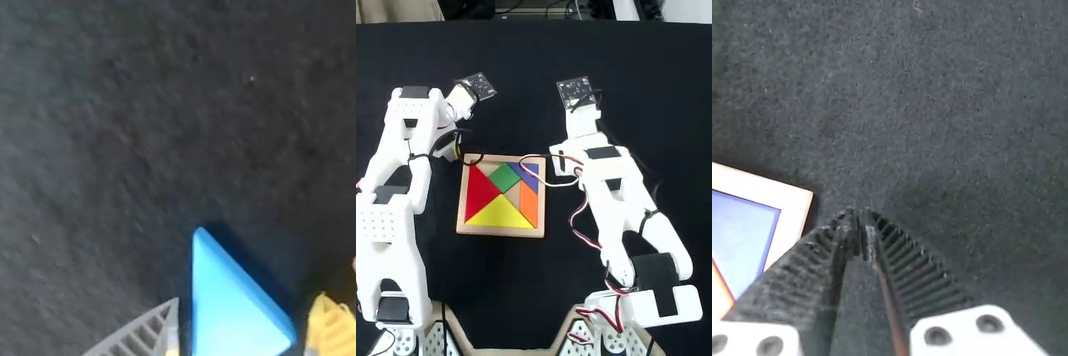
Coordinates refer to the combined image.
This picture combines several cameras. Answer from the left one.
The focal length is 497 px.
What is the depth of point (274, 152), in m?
0.098
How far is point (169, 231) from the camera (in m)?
0.107
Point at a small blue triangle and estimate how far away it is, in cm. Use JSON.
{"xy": [237, 322], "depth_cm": 10.4}
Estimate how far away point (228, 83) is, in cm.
9.5
